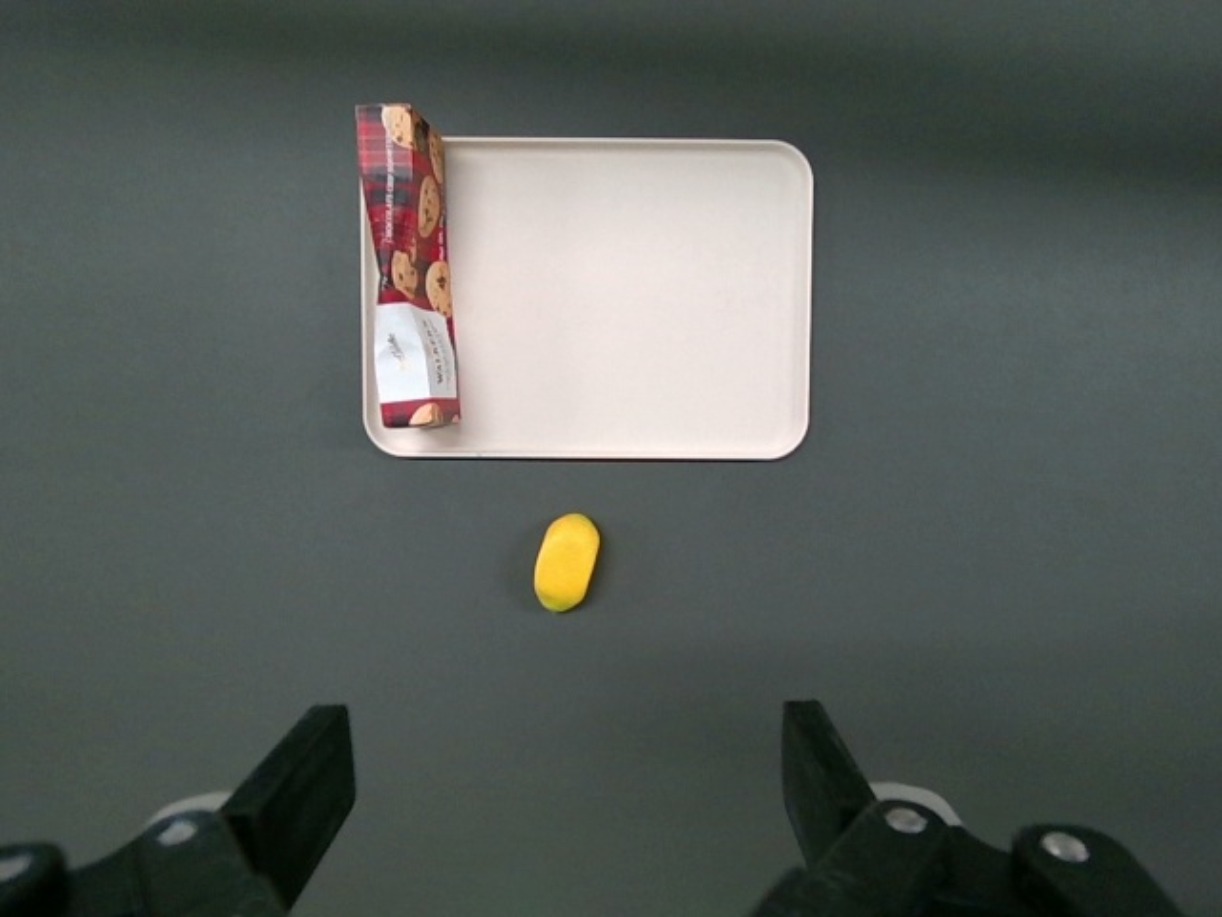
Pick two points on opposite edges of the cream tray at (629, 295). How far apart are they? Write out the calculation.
True span ≈ 30.1 cm
Opposite edges: (454, 297), (811, 301)
Span in the image = √((811 − 454)² + (301 − 297)²) = 357 px
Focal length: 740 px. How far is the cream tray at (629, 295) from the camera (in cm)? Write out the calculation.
Depth = focal length × true span ÷ span in the image = 740 × 30.1 ÷ 357 = 62.4 cm
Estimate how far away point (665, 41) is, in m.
0.616
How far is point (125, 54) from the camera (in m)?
0.606
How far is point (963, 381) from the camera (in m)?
0.629
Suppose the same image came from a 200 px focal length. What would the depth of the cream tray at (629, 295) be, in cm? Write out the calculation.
Depth = focal length × true span ÷ span in the image = 200 × 30.1 ÷ 357 = 16.9 cm
